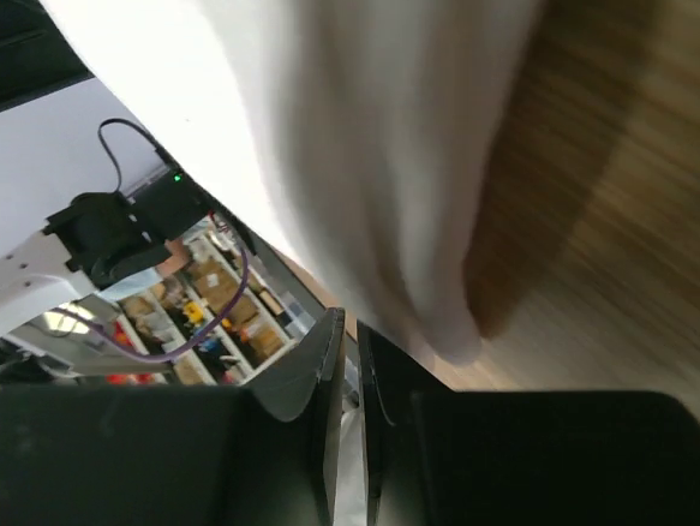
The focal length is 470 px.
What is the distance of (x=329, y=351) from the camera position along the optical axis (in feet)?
0.342

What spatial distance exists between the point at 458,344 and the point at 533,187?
2.21 inches

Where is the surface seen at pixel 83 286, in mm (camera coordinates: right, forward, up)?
(-264, 467, -23)

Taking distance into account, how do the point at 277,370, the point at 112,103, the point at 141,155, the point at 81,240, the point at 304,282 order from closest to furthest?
the point at 277,370, the point at 304,282, the point at 81,240, the point at 112,103, the point at 141,155

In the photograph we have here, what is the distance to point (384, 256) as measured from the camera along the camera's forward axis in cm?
8.9

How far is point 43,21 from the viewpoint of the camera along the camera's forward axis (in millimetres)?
205

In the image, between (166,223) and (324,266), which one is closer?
(324,266)

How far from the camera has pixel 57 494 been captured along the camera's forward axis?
0.031 metres

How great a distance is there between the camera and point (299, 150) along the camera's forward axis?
7.5cm

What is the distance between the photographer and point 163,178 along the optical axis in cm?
50.8

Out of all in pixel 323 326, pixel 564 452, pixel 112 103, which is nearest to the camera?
pixel 564 452

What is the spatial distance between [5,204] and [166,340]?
3525 millimetres

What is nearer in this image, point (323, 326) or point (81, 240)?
point (323, 326)

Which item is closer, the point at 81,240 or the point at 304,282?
the point at 304,282

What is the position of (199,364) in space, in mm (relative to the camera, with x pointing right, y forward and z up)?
(-1220, 3846, -826)

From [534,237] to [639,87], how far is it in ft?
0.103

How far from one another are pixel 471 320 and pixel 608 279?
0.048m

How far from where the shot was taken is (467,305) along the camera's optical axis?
4.39 inches

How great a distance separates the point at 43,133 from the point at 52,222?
0.315 meters

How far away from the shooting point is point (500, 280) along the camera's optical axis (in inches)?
3.49

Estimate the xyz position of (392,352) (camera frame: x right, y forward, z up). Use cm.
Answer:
(0.9, 10.2, -1.9)

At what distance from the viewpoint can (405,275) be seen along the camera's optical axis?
9.0cm

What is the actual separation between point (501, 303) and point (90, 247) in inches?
18.22
